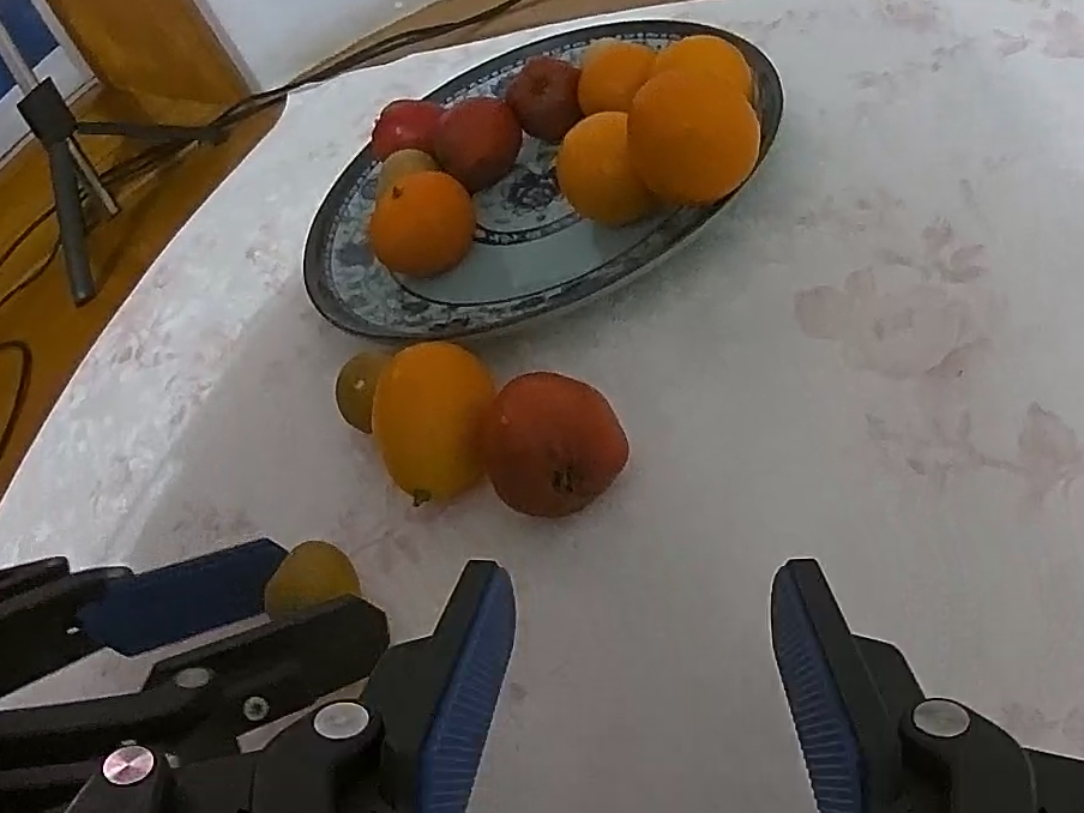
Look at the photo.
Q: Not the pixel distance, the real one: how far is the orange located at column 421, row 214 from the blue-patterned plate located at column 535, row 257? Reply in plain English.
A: Roughly 3.8 cm.
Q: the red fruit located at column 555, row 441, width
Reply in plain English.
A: 3.1 cm wide.
